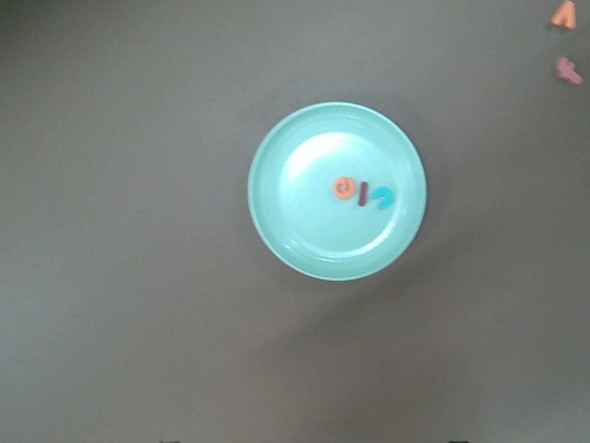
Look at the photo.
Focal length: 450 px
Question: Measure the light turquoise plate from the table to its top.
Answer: Its top is 2.0 centimeters up.

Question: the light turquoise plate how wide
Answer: 19.8 centimeters

